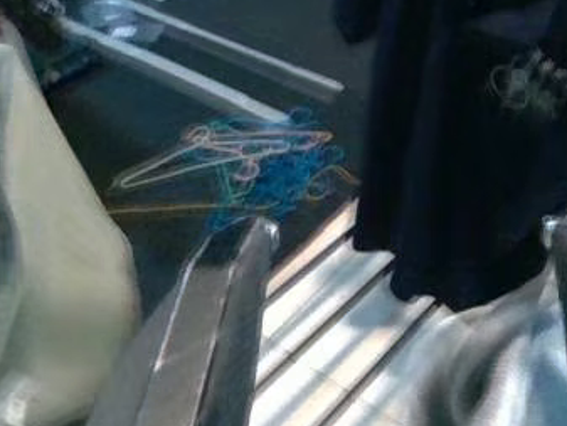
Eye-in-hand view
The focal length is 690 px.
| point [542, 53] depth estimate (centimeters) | 74.1 |
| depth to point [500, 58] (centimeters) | 74.8 |
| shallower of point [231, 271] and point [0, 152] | point [231, 271] |
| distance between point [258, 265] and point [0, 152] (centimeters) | 41.1 |
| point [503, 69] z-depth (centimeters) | 75.7 |
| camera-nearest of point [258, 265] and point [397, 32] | point [258, 265] |
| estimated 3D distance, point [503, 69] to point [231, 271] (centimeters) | 73.9 |
